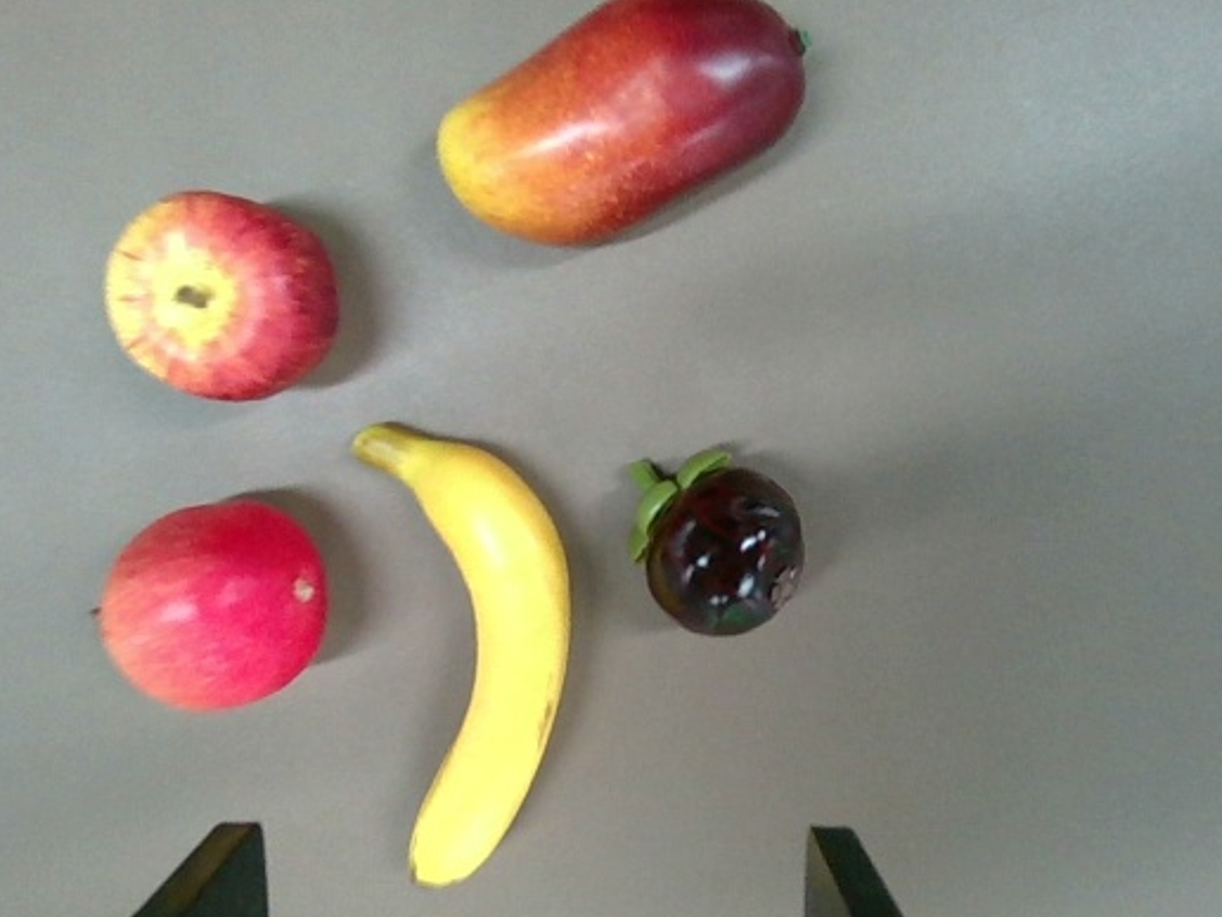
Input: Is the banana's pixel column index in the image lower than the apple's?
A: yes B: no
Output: B
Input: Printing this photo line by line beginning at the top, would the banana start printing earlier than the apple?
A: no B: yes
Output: A
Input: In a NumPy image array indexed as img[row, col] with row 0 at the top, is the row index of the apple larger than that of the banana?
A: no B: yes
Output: A
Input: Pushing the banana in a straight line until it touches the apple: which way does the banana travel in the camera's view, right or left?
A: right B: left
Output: B
